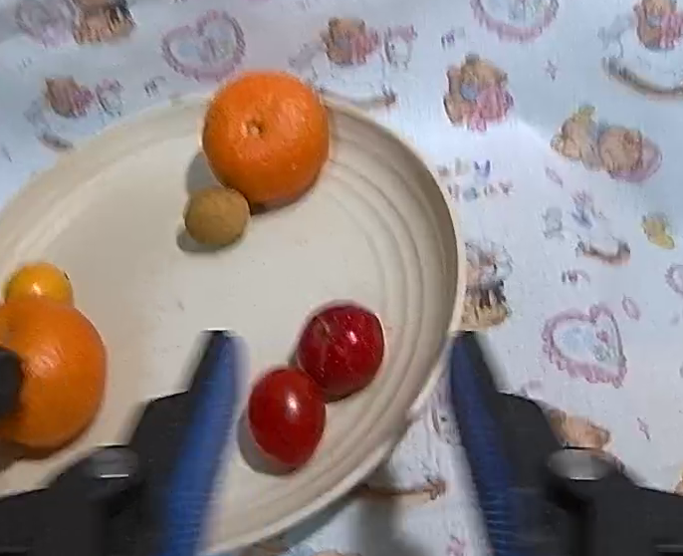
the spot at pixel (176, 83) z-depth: 25.2 cm
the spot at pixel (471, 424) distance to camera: 9.8 cm
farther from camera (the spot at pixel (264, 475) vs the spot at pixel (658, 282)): the spot at pixel (658, 282)
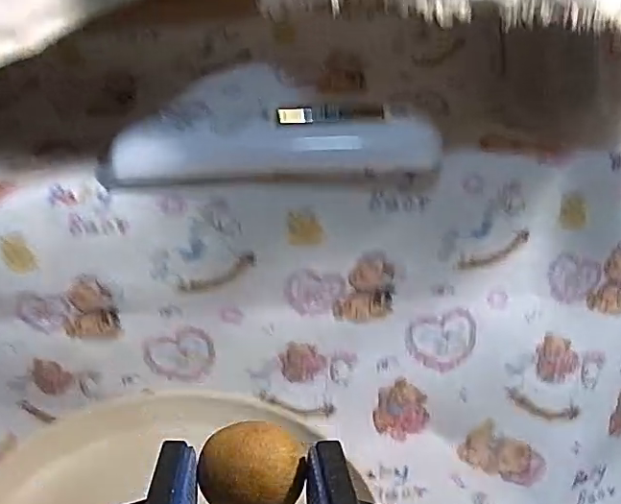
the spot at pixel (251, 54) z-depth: 34.0 cm
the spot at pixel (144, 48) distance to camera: 33.6 cm
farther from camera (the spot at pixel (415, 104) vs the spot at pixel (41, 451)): the spot at pixel (415, 104)
